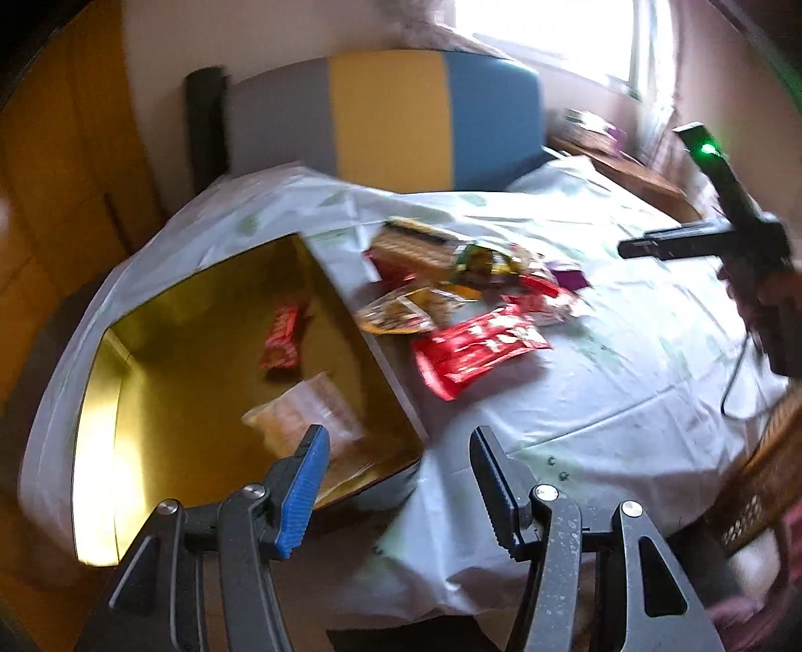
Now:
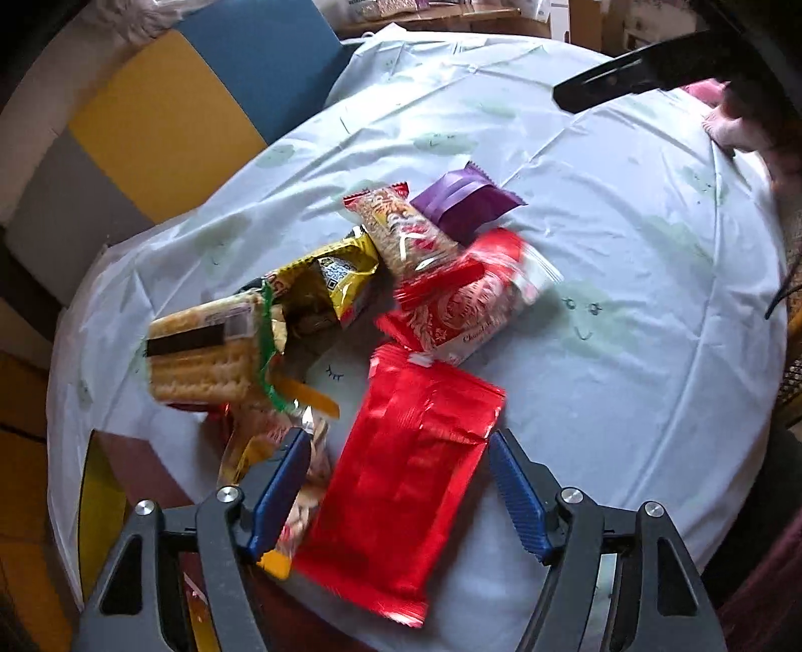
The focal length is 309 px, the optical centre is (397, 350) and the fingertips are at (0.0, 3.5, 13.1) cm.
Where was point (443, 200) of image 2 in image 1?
[557, 267]
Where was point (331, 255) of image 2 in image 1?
[500, 254]
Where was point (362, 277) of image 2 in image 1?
[508, 271]
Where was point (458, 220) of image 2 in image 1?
[560, 278]
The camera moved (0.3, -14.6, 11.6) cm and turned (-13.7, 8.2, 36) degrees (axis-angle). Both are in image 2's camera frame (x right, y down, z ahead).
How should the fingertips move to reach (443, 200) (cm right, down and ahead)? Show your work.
Same point in image 1: (557, 267)
Lens distortion: too large to triangulate
Depth by eye ≈ 16.0 cm
Right of the camera ≈ 2.6 cm
Down from the camera ≈ -8.5 cm
From the fingertips = (right, down, depth) − fingertips = (2.6, -8.5, 16.0) − (0.0, 3.5, 13.1) = (2.6, -12.0, 2.9) cm
Between the fingers? no
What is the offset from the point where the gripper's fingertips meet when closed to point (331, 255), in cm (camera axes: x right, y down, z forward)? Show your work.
Same point in image 1: (500, 254)
Lens distortion: too large to triangulate
Depth by eye ≈ 15.2 cm
Right of the camera ≈ -3.5 cm
Down from the camera ≈ -4.9 cm
From the fingertips = (right, down, depth) − fingertips = (-3.5, -4.9, 15.2) − (0.0, 3.5, 13.1) = (-3.5, -8.4, 2.1) cm
Between the fingers? no
